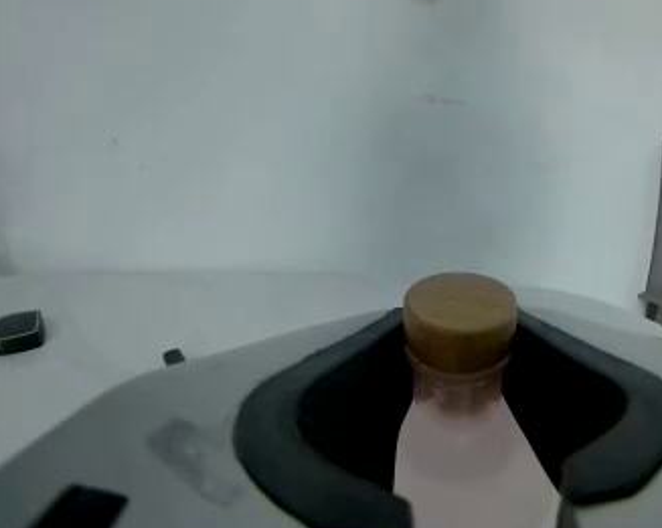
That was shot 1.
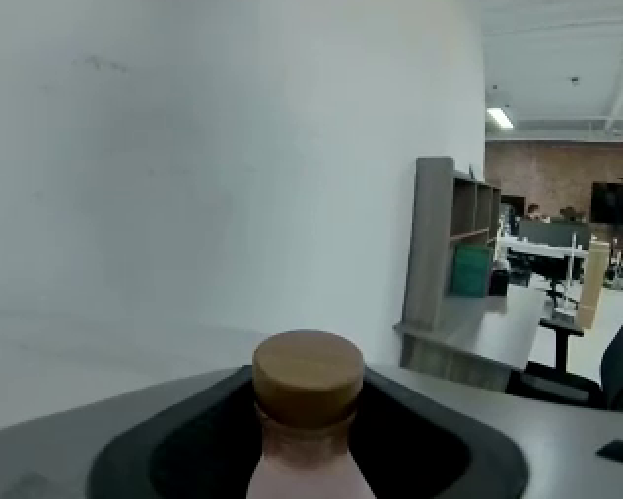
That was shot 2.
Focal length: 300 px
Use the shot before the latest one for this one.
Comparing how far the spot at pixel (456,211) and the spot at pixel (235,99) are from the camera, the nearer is the spot at pixel (235,99).
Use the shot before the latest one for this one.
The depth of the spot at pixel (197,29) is 0.412 m.
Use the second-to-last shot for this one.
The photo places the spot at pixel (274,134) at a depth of 0.484 m.
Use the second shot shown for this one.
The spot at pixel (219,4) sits 0.395 m from the camera.
